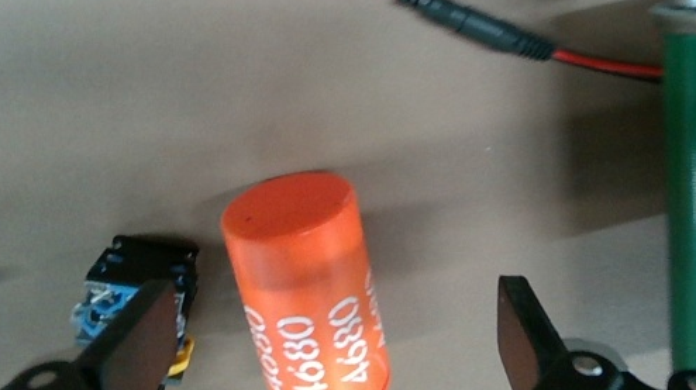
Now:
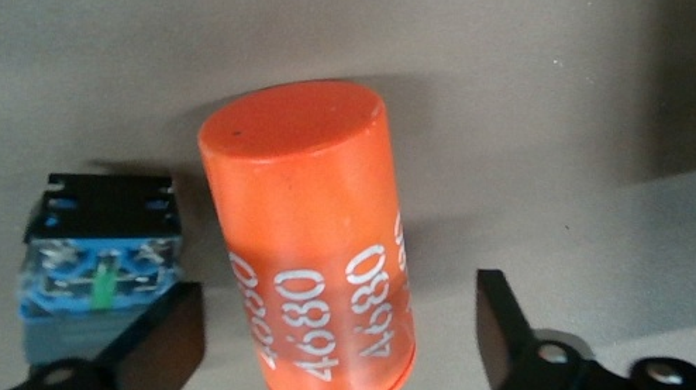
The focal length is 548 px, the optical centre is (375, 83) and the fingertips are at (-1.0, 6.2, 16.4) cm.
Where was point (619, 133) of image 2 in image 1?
[543, 199]
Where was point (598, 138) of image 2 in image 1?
[527, 204]
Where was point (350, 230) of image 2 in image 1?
[331, 286]
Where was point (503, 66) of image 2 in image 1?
[447, 154]
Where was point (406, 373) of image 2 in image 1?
out of view
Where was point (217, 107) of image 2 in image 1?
[232, 197]
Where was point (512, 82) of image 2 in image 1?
[454, 165]
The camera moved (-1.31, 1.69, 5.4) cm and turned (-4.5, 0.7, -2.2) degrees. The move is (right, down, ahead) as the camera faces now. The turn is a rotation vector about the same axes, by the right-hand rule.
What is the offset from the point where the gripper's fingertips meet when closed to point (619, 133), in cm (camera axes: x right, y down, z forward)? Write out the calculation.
Match in image 1: (543, 199)
Lens distortion: small
Without the rotation = (543, 199) rotated by (4.5, -0.7, 2.2) degrees = (530, 160)
Parallax in x = 530 - 619 = -89 px
Pixels from centre = 530 - 375 = 155 px
Depth = (focal length × move right - pixels from centre × move ahead) / parallax = (548 × (-1.31) - 155 × 5.4) / (-89) = (-717.88 - 837) / (-89) = -1554.88 / (-89) = 17.5 cm
Right of the camera = (x - centre x) × depth / focal length = (619 - 375) × 17.5 / 548 = 7.8 cm
Down from the camera = (y - centre y) × depth / focal length = (133 - 83) × 17.5 / 548 = 1.6 cm
Offset = (right, down, depth) - fingertips = (7.8, 1.6, 17.5) - (-1.0, 6.2, 16.4) = (8.8, -4.6, 1.1) cm
Would closing now pinch that exact spot? no
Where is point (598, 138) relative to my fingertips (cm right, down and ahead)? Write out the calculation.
Match in image 1: (527, 204)
Lens distortion: small
Without the rotation = (527, 204) rotated by (4.5, -0.7, 2.2) degrees = (514, 165)
Parallax in x = 514 - 598 = -84 px
Pixels from centre = 514 - 375 = 139 px
Depth = (focal length × move right - pixels from centre × move ahead) / parallax = (548 × (-1.31) - 139 × 5.4) / (-84) = (-717.88 - 750.6) / (-84) = -1468.48 / (-84) = 17.5 cm
Right of the camera = (x - centre x) × depth / focal length = (598 - 375) × 17.5 / 548 = 7.1 cm
Down from the camera = (y - centre y) × depth / focal length = (138 - 83) × 17.5 / 548 = 1.8 cm
Offset = (right, down, depth) - fingertips = (7.1, 1.8, 17.5) - (-1.0, 6.2, 16.4) = (8.1, -4.4, 1.1) cm
Would closing now pinch that exact spot? no
